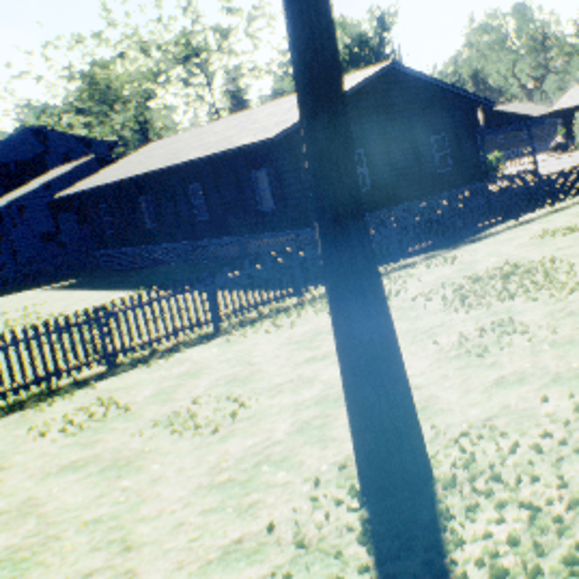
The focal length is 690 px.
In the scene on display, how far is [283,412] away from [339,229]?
416cm

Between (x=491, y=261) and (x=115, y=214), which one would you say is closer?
(x=491, y=261)

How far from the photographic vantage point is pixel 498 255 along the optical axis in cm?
1737

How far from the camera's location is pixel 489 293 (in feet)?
43.3

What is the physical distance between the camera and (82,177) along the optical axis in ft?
145

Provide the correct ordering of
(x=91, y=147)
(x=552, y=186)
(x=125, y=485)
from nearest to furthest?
(x=125, y=485)
(x=552, y=186)
(x=91, y=147)

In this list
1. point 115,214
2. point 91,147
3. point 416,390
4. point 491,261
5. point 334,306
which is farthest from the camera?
point 91,147

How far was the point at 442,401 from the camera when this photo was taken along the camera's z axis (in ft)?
27.8

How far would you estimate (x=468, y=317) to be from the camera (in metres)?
12.0

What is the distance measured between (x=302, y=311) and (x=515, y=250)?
19.6 feet

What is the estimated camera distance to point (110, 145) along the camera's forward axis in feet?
182

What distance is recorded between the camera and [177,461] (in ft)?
29.0

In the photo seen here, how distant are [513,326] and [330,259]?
5563mm

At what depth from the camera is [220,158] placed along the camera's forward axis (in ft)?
93.2

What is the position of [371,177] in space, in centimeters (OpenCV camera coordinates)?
(328, -442, 2634)

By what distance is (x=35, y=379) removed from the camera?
1425 cm

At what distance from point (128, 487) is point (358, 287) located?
3.99 metres

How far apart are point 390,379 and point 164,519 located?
2779 millimetres

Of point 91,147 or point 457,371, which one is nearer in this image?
point 457,371

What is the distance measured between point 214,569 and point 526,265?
1094 cm

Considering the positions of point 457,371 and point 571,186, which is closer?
point 457,371

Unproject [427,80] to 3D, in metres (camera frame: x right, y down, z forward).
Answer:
(5.79, -8.75, 27.46)

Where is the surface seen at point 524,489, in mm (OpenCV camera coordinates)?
(2078, 1733, 5987)
